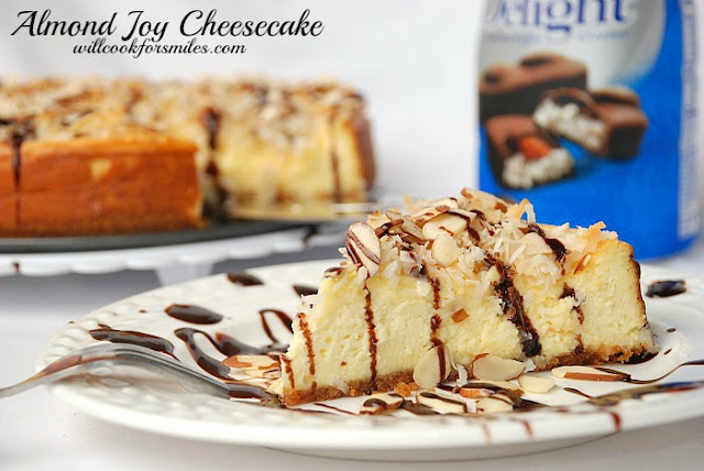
> Estimate depth: the almond joy cheesecake slice.
46.8 centimetres
> distance camera the sliced almond at (585, 373)
45.8 centimetres
> i need the depth for the point at (422, 260)
46.6 centimetres
> Report the point-to-point distance between the sliced almond at (585, 373) and the almond joy cheesecake slice at (463, 298).
4.3 centimetres
> Would the point at (638, 47) be more than 96 centimetres from the camera in this shot? True or false?
false
> How far is the point at (223, 351) from me, looking through this camera?
49.3 centimetres
> What is the distance between the camera and the point at (614, 88)?
61.6 centimetres
